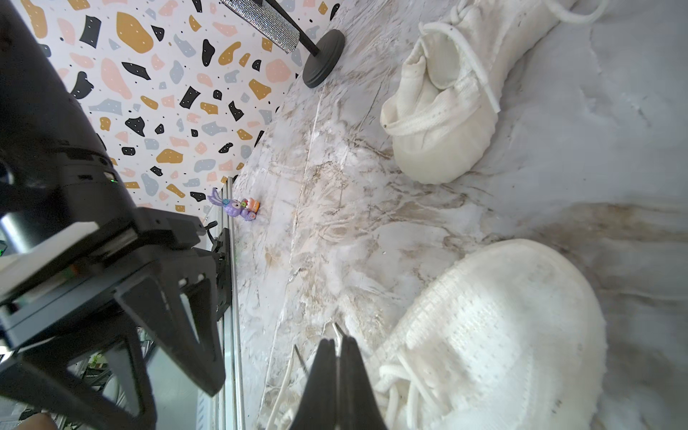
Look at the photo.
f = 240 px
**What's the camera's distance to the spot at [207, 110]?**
approximately 61.7 cm

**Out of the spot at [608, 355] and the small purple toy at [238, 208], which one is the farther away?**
the small purple toy at [238, 208]

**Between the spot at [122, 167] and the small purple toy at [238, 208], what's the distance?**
approximately 41.4 cm

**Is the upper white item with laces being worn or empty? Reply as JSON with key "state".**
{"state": "empty"}

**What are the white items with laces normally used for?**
Wearing on the feet

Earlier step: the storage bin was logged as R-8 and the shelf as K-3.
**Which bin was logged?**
Bin R-8

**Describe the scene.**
Two white shoes with laces lie on a marble-patterned surface. A black robot arm or gripper is at the left, and dark gripper tips show at the bottom. Behind is a white surface with colourful terrazzo-style spots, and a small purple toy-like object sits near the surface's edge.

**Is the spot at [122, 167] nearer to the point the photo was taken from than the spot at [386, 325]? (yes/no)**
no

